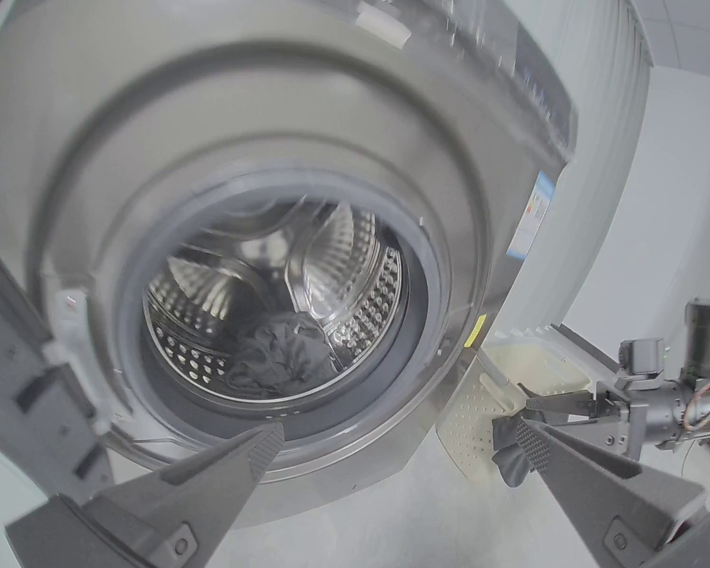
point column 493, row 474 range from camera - 49 centimetres
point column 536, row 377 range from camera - 65 centimetres
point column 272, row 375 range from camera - 36 centimetres
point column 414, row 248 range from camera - 21 centimetres
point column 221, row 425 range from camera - 25 centimetres
